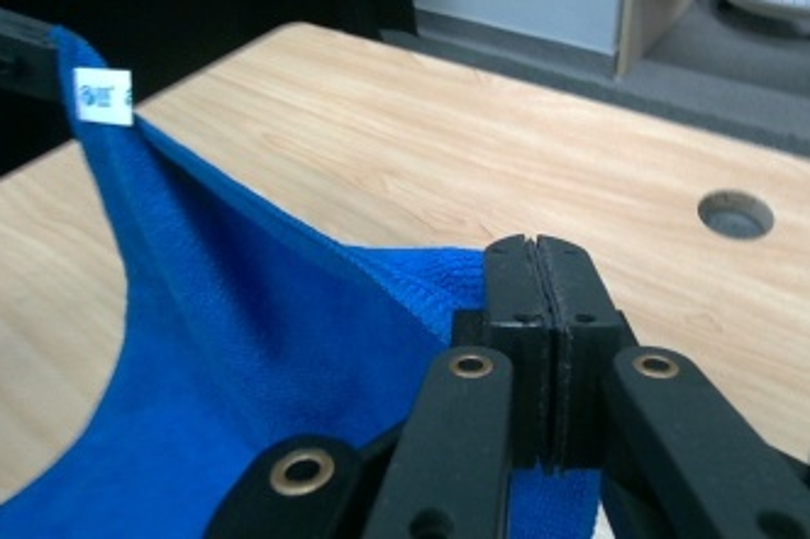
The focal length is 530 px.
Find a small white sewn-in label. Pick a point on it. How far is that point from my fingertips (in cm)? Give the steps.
Where the fingertips would meet: at (526, 276), depth ≈ 11.2 cm
Small white sewn-in label: at (103, 86), depth ≈ 20.2 cm
Ahead = object depth - fingertip depth = 20.2 - 11.2 = 9.0 cm
Right of the fingertips ≈ -15.5 cm
Down from the fingertips ≈ -6.8 cm
Distance = √(ahead² + right² + down²) = √(9.0² + (-15.5)² + (-6.8)²) = 19.2 cm
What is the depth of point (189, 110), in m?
0.521
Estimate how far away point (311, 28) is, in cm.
62.6
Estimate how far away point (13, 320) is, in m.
0.352
